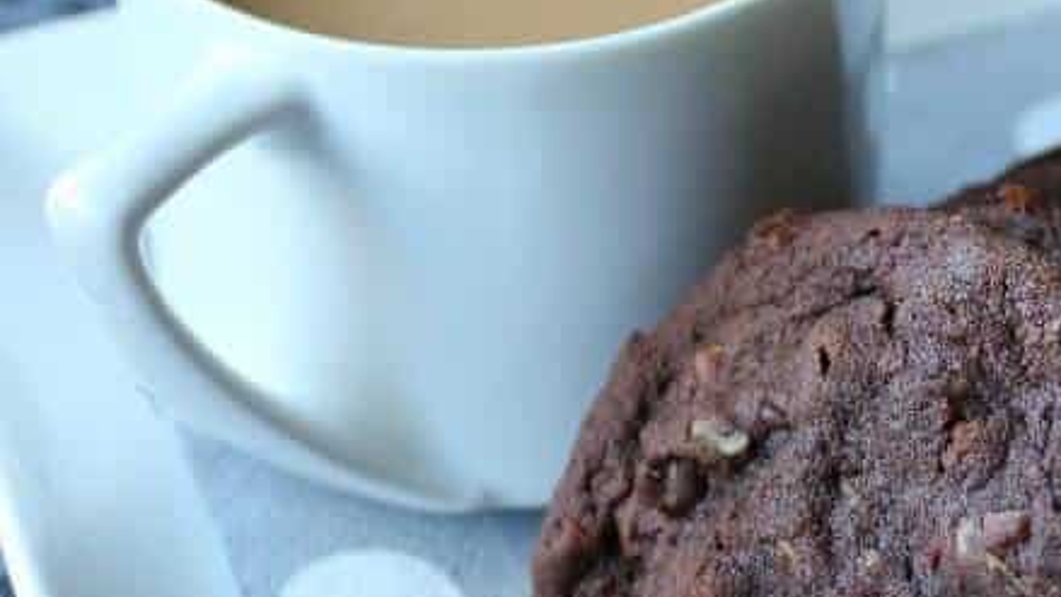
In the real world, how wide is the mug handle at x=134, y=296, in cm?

Roughly 2.9 cm.

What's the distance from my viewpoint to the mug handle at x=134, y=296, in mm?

About 384 mm from the camera.

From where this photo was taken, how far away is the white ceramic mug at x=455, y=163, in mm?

It's roughly 387 mm from the lens.

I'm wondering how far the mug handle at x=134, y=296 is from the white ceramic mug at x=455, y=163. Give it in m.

~0.036 m

